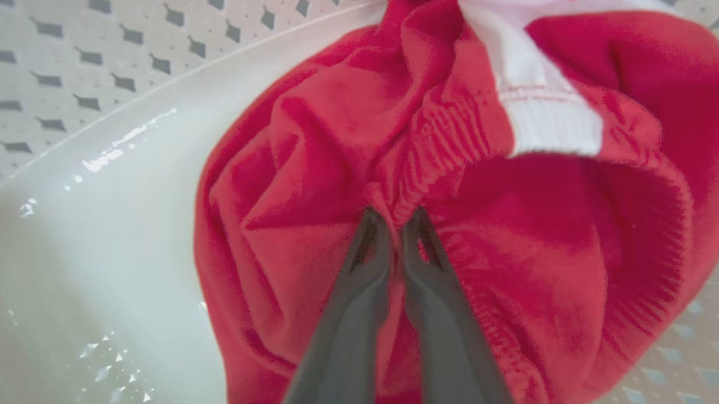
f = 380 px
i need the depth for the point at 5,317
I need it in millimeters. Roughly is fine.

148mm.

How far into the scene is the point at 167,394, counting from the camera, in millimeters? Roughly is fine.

168mm.

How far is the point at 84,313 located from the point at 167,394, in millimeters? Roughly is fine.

46mm.

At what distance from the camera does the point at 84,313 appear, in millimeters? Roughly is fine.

156mm.

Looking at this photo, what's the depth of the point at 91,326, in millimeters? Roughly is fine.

157mm.

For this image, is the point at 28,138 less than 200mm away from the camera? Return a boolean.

True

